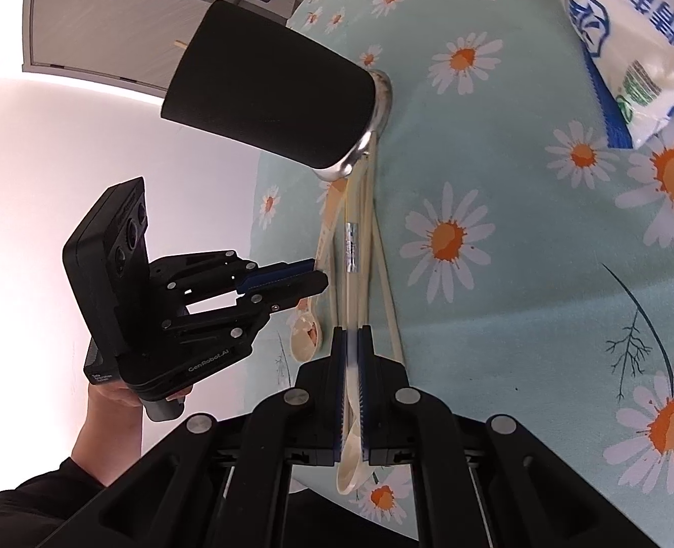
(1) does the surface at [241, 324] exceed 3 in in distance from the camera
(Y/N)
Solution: Y
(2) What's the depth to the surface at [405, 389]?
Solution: 83 mm
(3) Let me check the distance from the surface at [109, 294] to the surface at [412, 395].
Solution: 146 mm
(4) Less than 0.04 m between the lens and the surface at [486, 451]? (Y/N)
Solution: N
